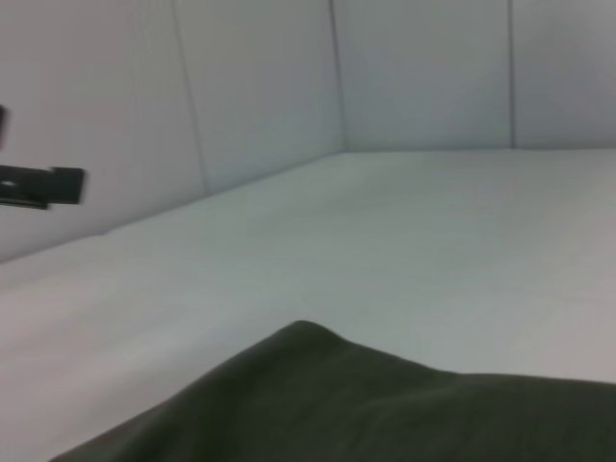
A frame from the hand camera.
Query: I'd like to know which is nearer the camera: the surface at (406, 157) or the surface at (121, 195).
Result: The surface at (121, 195).
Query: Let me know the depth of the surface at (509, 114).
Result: 1008 mm.
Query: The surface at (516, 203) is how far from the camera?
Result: 709 mm.
